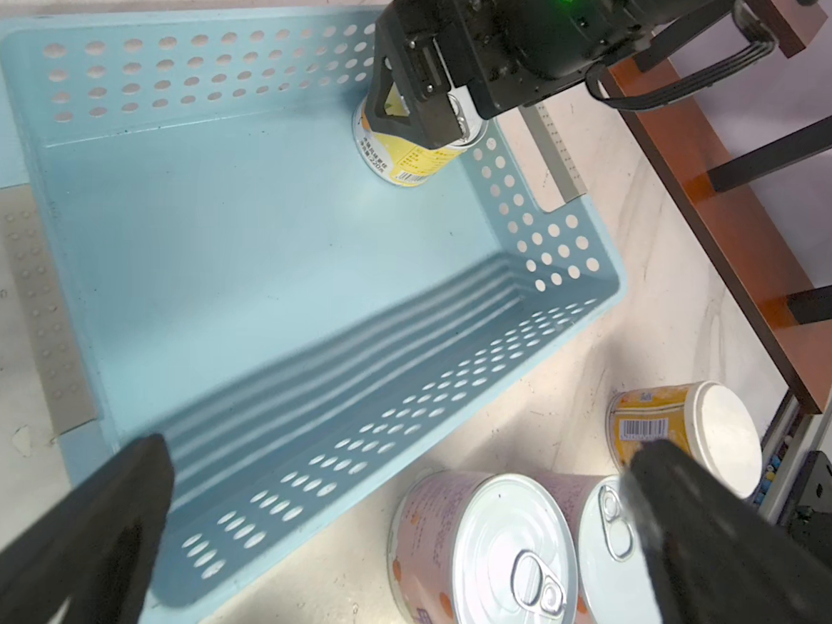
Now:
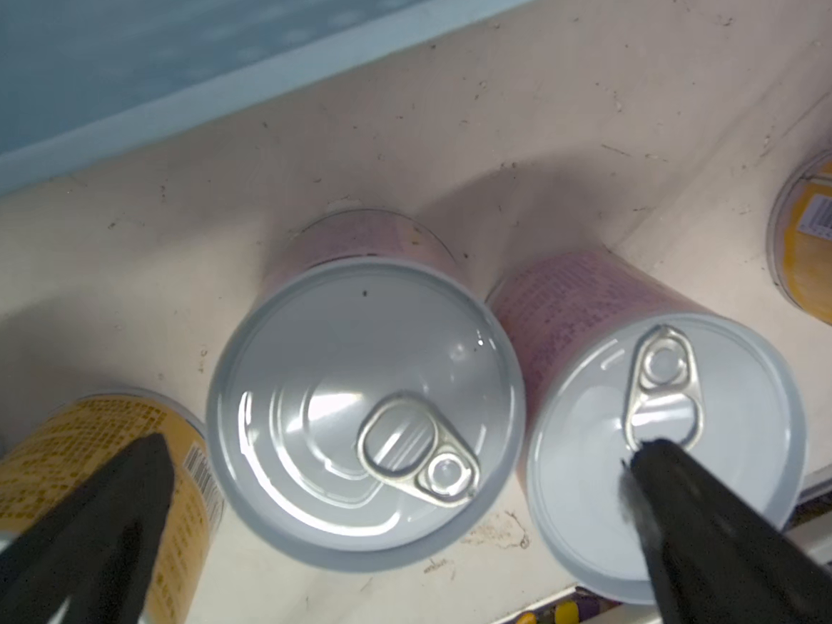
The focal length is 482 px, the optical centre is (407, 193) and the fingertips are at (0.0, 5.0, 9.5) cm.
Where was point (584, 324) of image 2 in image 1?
[574, 496]
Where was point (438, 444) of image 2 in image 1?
[543, 579]
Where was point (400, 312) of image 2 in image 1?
[514, 501]
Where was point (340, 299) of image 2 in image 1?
[491, 501]
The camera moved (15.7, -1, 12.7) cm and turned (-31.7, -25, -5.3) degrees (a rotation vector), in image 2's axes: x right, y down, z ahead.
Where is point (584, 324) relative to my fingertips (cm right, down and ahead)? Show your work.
Match in image 1: (574, 496)
Lens distortion: small, but non-square pixels can throw off triangulation
Depth by eye ≈ 12.7 cm
Right of the camera ≈ 4.7 cm
Down from the camera ≈ 3.2 cm
Offset = (right, down, depth) − fingertips = (4.7, 3.2, 12.7) − (0.0, 5.0, 9.5) = (4.7, -1.8, 3.2) cm
If I closed now, would that point be between the fingertips? no
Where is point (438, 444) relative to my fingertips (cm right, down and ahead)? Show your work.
Match in image 1: (543, 579)
Lens distortion: small
Corrected for the turn = (543, 579) rotated by (31.7, 25, 5.3) degrees = (722, 304)
Disparity in x = 722 − 438 = 284 px
Pixels from centre = 722 − 407 = 315 px
Depth = (focal length × move right − pixels from centre × move ahead) / disparity = (482 × 15.7 − 315 × 12.7) / 284 = (7567.4 − 4000.5) / 284 = 3566.9 / 284 = 12.6 cm
Right of the camera ≈ 0.8 cm
Down from the camera ≈ 6.1 cm
Offset = (right, down, depth) − fingertips = (0.8, 6.1, 12.6) − (0.0, 5.0, 9.5) = (0.8, 1.1, 3.1) cm
If I closed now, would that point be between the fingertips? no
